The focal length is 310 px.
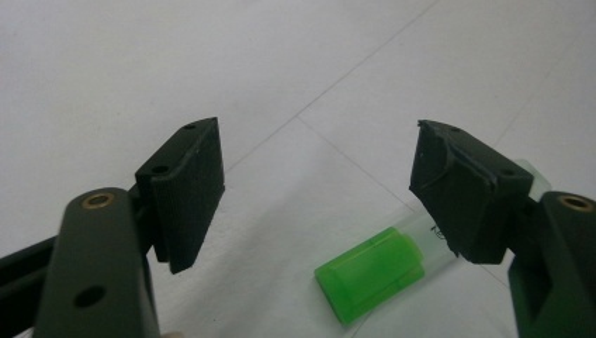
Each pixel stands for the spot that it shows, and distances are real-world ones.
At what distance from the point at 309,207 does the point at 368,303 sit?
5.0 centimetres

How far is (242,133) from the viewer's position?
0.554 ft

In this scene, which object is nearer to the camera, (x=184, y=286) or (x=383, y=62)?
(x=184, y=286)

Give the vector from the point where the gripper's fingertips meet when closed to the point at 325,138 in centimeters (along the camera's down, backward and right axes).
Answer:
(-1.2, -6.0, 1.0)

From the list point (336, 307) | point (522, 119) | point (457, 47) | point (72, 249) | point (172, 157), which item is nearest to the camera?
point (72, 249)

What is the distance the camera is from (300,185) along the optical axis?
15.5cm

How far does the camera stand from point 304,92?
18.3cm

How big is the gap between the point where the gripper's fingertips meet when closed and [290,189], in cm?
4.9

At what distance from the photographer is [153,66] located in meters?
0.190

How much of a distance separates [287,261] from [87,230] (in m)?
0.088

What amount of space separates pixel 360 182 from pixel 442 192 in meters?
0.061

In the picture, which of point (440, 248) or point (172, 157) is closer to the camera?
point (172, 157)

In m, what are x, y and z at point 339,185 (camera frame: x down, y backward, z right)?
(0.008, -0.155, 0.021)

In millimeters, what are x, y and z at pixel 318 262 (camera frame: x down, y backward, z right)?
(42, -138, 9)

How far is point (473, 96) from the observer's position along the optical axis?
0.608 feet

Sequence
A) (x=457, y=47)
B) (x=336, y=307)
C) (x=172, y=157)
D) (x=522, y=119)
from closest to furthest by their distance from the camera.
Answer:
1. (x=172, y=157)
2. (x=336, y=307)
3. (x=522, y=119)
4. (x=457, y=47)

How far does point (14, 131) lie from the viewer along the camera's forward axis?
165 millimetres

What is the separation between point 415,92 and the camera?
0.185 m

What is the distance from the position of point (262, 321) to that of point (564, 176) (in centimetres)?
17.1

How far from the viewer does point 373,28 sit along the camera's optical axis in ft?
0.690

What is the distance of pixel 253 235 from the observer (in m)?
0.143

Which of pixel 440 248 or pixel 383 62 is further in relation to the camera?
pixel 383 62

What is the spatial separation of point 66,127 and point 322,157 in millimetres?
142

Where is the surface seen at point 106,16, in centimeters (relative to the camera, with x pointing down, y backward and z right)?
(-10.6, -20.9, -13.3)

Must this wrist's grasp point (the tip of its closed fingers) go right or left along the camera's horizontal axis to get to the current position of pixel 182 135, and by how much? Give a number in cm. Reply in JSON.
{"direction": "left", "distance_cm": 4.1}

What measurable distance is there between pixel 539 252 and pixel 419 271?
65mm

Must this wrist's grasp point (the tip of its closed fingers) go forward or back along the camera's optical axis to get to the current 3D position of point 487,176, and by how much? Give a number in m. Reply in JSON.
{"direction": "back", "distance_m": 0.031}
